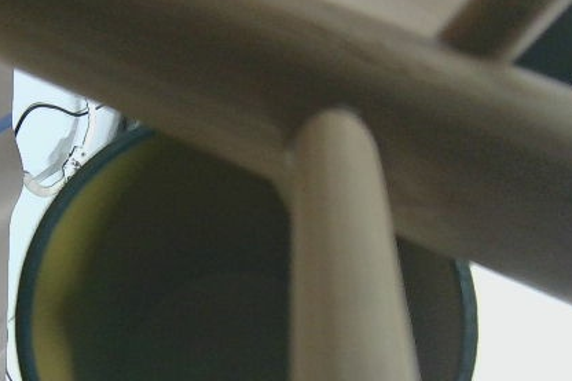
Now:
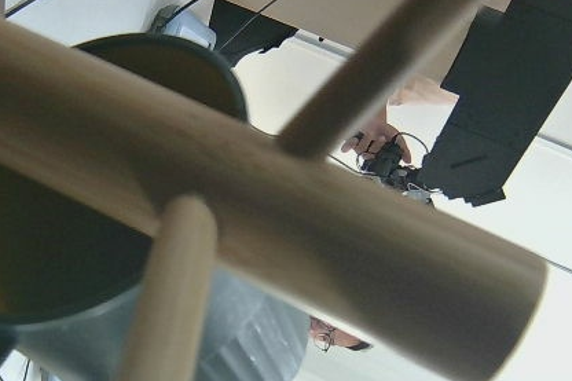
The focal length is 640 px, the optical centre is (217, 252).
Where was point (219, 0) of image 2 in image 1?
out of view
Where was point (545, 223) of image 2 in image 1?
hidden
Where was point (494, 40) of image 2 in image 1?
hidden
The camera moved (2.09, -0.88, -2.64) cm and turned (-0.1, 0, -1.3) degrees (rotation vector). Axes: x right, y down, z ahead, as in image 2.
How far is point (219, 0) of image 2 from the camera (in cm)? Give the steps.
In image 1: out of view, so can't triangulate
Depth by eye ~ 111.0 cm
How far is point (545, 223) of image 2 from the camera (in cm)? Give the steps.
In image 1: hidden, so can't triangulate
Depth by eye ~ 234.2 cm
